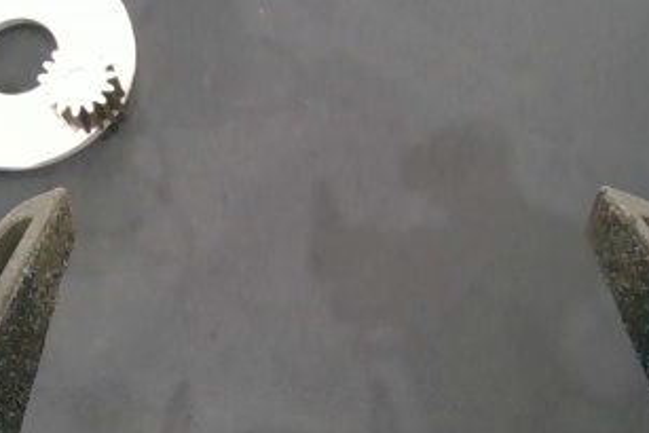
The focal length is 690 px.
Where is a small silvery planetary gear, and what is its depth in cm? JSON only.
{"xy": [77, 79], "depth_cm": 39.4}
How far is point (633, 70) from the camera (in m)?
0.41
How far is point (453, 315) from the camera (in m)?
0.37
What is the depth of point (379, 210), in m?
0.39
